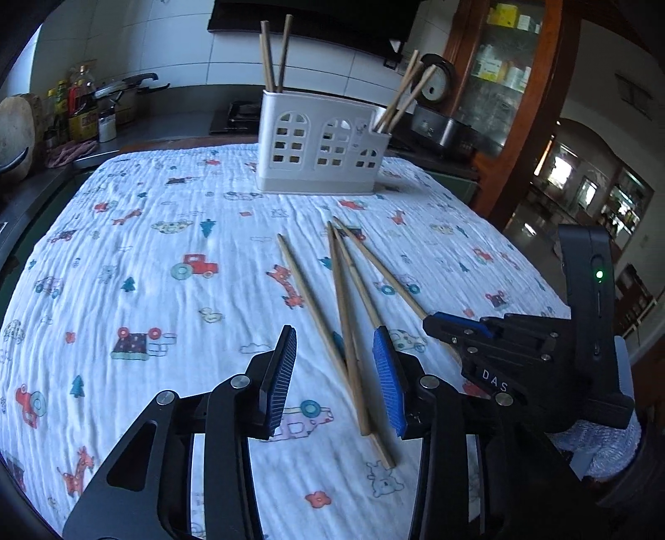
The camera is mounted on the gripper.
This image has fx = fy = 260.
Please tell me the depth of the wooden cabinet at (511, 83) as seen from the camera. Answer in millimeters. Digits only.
758
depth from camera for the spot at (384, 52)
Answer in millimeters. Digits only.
873
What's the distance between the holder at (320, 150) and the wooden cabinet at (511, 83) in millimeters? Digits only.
1208
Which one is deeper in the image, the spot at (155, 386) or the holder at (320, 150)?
holder at (320, 150)
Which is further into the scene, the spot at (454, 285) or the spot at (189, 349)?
spot at (454, 285)
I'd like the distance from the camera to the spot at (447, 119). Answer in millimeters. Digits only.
884
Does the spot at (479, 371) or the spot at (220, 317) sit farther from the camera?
spot at (220, 317)
